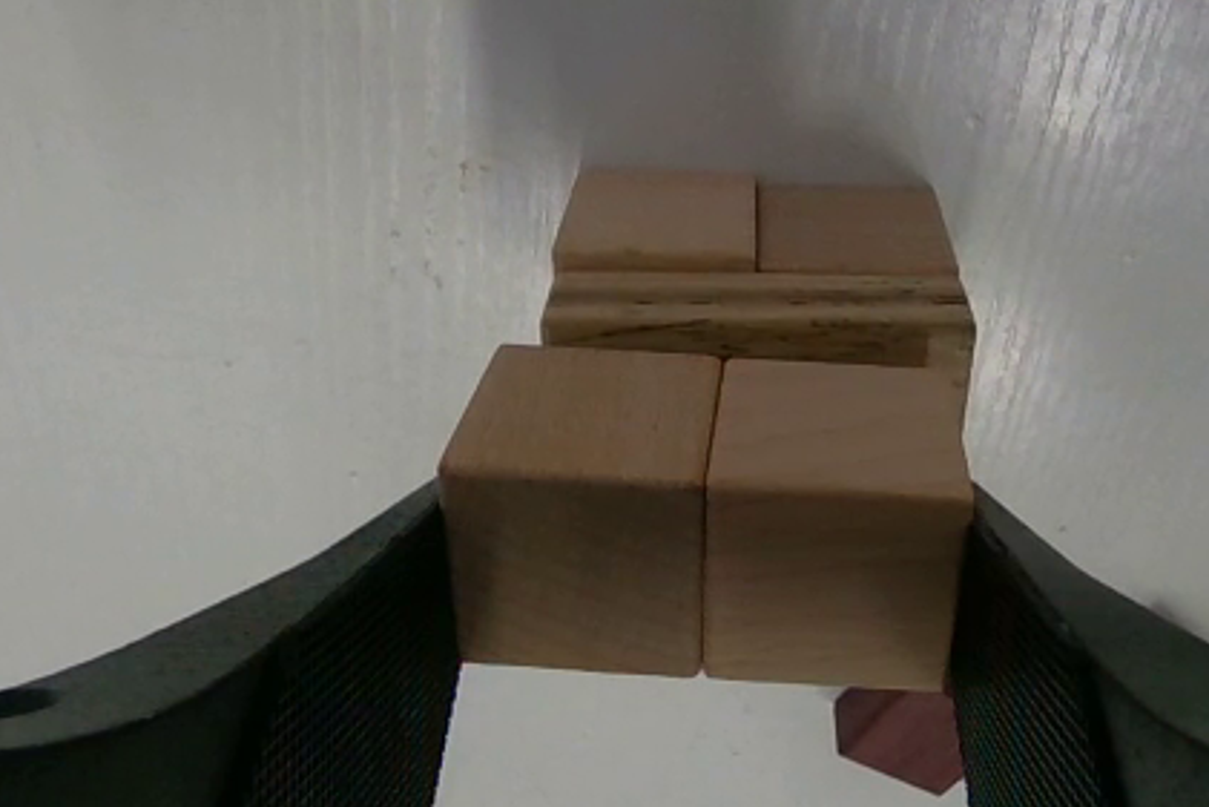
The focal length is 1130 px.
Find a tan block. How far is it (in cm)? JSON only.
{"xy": [578, 452], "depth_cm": 13.0}
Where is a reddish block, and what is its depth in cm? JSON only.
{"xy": [900, 733], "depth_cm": 24.3}
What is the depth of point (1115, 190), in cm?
18.8
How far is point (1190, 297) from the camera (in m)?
0.20
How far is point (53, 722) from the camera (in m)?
0.07
